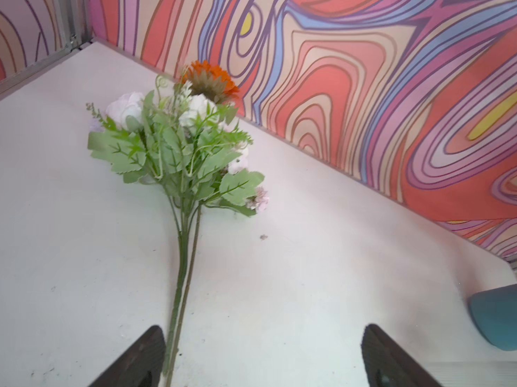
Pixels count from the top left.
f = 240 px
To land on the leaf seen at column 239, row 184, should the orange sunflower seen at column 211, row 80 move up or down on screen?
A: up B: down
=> B
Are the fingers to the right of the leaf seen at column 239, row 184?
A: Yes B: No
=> A
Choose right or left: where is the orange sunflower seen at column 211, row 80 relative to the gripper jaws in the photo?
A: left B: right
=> A
